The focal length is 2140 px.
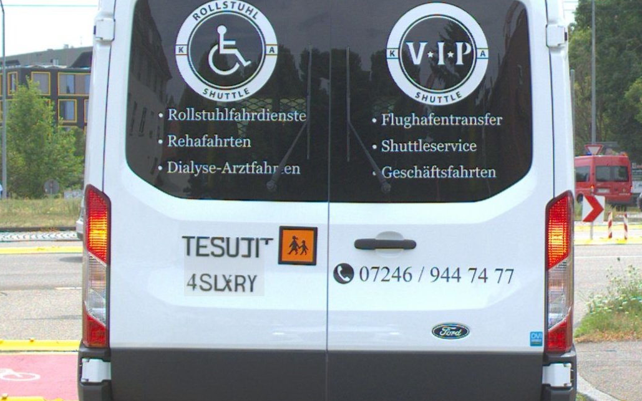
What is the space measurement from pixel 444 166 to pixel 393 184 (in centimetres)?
22

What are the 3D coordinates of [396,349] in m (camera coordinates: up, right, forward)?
(-0.55, 0.28, 7.93)

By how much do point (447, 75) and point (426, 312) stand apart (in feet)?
2.99

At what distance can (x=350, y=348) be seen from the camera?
7925mm

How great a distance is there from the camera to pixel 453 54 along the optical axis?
804 cm

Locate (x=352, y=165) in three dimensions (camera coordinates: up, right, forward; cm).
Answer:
(13, 12, 800)

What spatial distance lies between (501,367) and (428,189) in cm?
72

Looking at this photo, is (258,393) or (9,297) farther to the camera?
(9,297)

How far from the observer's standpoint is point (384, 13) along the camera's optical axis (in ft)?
26.4

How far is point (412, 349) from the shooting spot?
7.92m

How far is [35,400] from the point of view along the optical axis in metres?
13.5

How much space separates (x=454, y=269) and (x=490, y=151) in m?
0.47

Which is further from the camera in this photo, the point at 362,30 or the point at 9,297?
the point at 9,297

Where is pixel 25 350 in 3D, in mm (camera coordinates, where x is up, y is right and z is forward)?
(-1247, -2456, 17903)

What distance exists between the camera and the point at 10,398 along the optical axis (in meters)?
13.5

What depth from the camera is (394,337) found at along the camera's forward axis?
7.91 metres

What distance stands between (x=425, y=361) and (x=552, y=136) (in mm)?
955

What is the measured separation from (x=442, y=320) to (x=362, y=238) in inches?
16.7

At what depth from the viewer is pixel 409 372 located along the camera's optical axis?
7.90 metres

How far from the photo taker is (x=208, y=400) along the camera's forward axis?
7979 mm

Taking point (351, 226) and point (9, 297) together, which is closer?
point (351, 226)
